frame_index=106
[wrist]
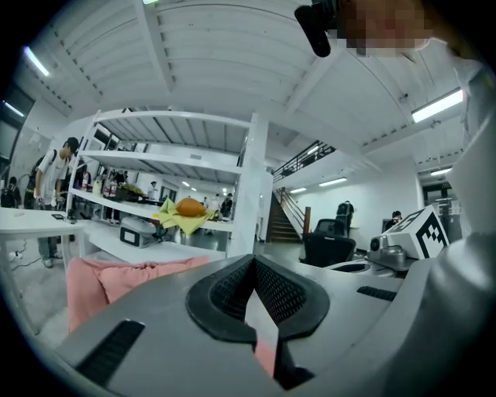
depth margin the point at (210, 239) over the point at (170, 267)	8.4 feet
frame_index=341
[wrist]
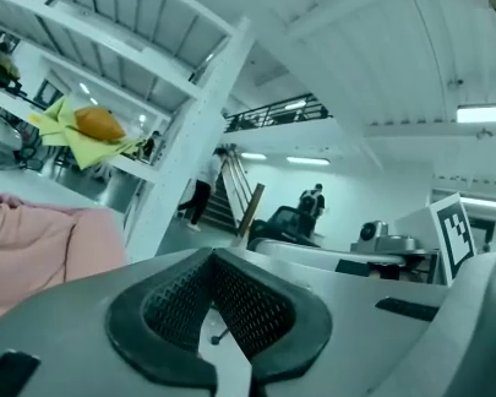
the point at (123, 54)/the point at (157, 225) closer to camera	the point at (123, 54)
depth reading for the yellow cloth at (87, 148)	1.6 feet
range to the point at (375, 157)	9.6 feet
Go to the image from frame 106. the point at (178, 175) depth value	4.0 feet
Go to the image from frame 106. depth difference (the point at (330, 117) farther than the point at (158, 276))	3.9 feet
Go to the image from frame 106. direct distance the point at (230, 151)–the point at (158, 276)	4.5 feet
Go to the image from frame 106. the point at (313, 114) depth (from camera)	5.0 feet
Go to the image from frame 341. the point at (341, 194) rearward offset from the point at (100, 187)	4.6 feet
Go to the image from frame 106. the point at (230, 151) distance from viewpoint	4.5 feet
